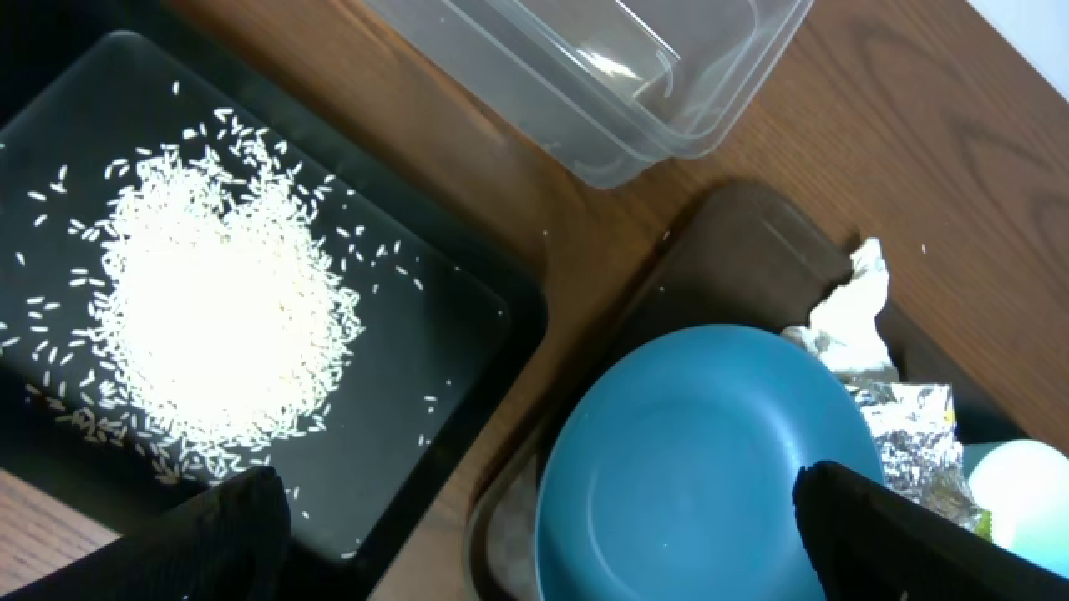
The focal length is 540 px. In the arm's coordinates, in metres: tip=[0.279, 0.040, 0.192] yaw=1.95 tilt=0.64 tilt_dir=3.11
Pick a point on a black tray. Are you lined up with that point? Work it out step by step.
Black tray: pixel (455, 333)
Going straight down, the gripper lands at: (428, 411)
Gap right in the picture ≈ 0.012 m
Gap up in the picture ≈ 0.041 m
Picture right, in the arm's axes = (cos(yaw), sin(yaw)) = (cos(1.95), sin(1.95)) = (-0.370, 0.929)
Picture up, in the arm's axes = (-sin(yaw), cos(yaw)) = (-0.929, -0.370)
Move = gap right × picture right + gap up × picture up = 0.012 × (-0.370, 0.929) + 0.041 × (-0.929, -0.370) = (-0.043, -0.004) m
New position = tip + move = (0.279, 0.040) + (-0.043, -0.004) = (0.236, 0.036) m
Distance to move = √((-0.043)² + (-0.004)²) = 0.043 m
Lined up (within 0.02 m)? 0.043 ≥ 0.02, so no
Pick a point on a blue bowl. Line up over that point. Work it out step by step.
Blue bowl: pixel (719, 409)
Going straight down, the gripper lands at: (428, 411)
Gap right in the picture ≈ 0.170 m
Gap up in the picture ≈ -0.001 m
Picture right, in the arm's axes = (cos(yaw), sin(yaw)) = (cos(1.95), sin(1.95)) = (-0.370, 0.929)
Picture up, in the arm's axes = (-sin(yaw), cos(yaw)) = (-0.929, -0.370)
Move = gap right × picture right + gap up × picture up = 0.170 × (-0.370, 0.929) + (-0.001) × (-0.929, -0.370) = (-0.062, 0.158) m
New position = tip + move = (0.279, 0.040) + (-0.062, 0.158) = (0.217, 0.198) m
Distance to move = √((-0.062)² + 0.158²) = 0.170 m
Lined up before moving (within 0.02 m)? 0.170 ≥ 0.02, so no
